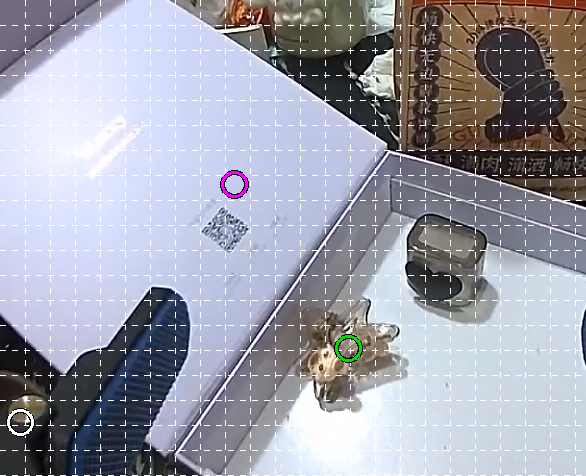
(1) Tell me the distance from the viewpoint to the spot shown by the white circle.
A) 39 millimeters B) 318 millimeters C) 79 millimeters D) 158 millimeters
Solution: C
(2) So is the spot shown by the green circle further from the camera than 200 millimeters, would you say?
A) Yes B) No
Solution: A
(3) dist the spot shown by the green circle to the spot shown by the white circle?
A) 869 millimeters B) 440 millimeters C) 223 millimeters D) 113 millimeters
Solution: C
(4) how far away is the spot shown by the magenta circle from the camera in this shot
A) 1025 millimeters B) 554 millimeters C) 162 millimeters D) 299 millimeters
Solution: D
